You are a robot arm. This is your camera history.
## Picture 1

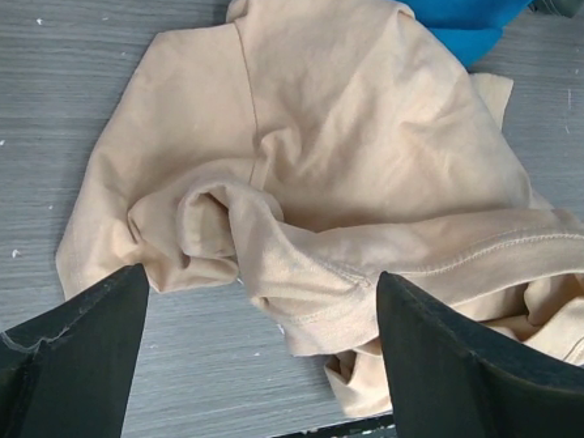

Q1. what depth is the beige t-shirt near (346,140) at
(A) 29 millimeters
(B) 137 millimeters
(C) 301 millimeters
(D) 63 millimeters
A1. (C)

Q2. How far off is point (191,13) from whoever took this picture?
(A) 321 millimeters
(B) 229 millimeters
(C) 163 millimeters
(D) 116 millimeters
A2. (A)

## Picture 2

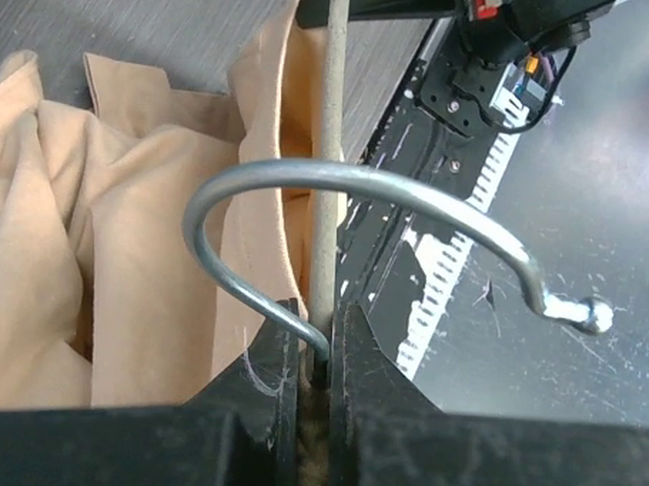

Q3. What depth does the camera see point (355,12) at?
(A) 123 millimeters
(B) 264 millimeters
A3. (B)

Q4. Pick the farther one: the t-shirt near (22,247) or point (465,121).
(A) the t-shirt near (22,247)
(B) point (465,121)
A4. (B)

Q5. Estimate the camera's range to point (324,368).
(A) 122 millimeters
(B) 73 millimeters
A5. (A)

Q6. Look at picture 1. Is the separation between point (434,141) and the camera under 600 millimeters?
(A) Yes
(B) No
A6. (A)

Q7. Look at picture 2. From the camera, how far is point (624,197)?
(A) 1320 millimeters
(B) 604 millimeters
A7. (B)

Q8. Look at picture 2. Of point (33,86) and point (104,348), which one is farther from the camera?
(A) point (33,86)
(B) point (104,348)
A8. (A)

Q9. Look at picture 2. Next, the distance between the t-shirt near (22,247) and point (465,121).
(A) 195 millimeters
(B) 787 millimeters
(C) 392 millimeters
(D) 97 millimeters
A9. (C)

